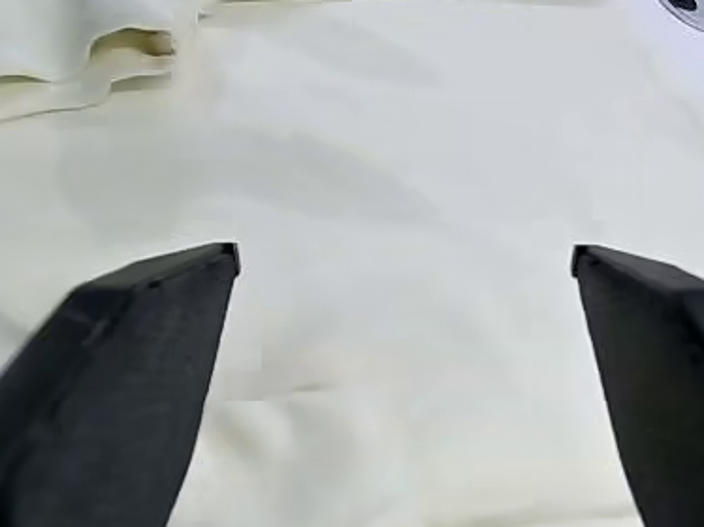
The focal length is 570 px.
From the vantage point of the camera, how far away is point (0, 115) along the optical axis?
0.618ft

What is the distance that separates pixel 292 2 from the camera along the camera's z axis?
0.25m

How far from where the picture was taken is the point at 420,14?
0.27 metres

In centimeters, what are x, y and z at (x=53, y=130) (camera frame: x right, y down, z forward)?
(-9.5, -4.3, 19.1)

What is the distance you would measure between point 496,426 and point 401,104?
0.441 feet

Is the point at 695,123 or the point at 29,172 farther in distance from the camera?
the point at 695,123

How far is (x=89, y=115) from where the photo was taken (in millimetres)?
197

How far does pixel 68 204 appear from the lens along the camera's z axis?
0.18m

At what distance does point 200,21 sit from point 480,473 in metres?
0.20

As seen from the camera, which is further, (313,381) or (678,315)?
(313,381)

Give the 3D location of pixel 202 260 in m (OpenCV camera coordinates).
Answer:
(-0.024, -0.001, 0.096)

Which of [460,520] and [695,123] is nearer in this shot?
[460,520]

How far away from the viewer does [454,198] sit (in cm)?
21.8

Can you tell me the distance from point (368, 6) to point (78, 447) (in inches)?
9.65

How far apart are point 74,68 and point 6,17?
0.102 ft

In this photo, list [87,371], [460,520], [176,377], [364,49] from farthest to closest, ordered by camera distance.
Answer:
[364,49], [460,520], [176,377], [87,371]

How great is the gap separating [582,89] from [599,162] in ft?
0.16

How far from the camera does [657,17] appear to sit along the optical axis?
328 millimetres

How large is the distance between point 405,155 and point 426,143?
0.01 meters

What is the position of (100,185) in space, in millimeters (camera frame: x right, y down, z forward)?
(-78, -25, 186)

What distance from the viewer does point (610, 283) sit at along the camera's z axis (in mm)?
86

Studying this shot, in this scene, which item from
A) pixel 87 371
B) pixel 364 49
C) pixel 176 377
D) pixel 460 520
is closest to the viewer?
pixel 87 371

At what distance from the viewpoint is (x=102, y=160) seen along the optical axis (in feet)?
0.62
